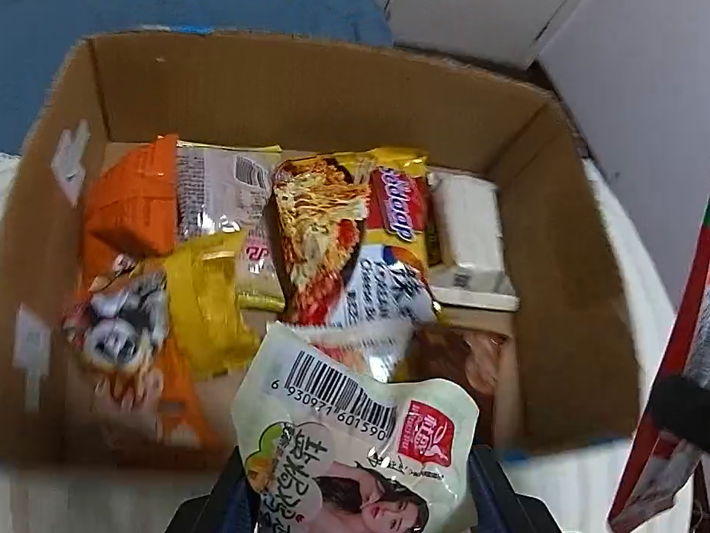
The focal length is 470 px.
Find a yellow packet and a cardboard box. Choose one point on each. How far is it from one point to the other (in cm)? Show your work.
Yellow packet: pixel (210, 328), depth ≈ 24.3 cm
Cardboard box: pixel (299, 94), depth ≈ 28.5 cm
Difference in the image plane ≈ 16.4 cm
Depth difference = 28.5 − 24.3 = 4.2 cm
Distance = √(difference in the image plane² + depth difference²) = √(16.4² + 4.2²) = 16.9 cm
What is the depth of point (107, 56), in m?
0.224
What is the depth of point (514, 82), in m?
0.283
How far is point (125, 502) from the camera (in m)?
0.239
